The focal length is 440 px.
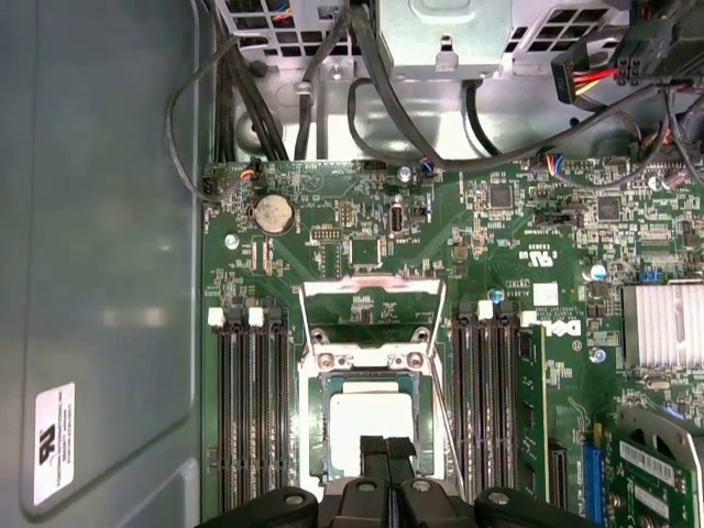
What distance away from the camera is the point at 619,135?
251mm

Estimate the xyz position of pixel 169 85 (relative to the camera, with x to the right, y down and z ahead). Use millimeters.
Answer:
(-87, -88, 206)

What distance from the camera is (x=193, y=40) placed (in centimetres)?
23.2

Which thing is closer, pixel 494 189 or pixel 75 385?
pixel 75 385

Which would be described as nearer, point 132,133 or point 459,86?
point 132,133

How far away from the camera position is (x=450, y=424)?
22.8cm

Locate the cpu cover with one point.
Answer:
[373,283]

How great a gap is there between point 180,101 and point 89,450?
160mm

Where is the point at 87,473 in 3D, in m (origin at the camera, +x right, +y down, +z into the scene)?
(-0.086, 0.066, 0.140)

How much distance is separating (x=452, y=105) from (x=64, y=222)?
207mm

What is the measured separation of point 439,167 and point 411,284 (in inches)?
2.41

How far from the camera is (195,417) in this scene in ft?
0.748

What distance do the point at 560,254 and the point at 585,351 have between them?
0.053 m

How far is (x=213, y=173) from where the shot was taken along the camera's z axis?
0.788 ft

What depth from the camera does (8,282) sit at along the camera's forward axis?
0.359ft

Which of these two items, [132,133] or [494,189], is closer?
[132,133]

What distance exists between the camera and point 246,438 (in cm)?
22.9

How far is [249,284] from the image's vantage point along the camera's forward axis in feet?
0.775
